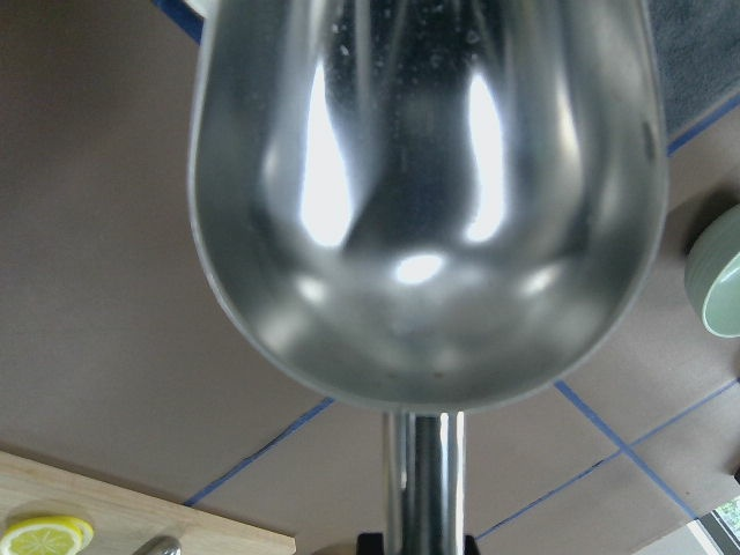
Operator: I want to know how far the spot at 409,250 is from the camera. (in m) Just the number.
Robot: 0.132
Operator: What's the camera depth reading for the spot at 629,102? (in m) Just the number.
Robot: 0.142
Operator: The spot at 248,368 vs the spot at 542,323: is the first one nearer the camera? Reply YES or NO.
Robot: NO
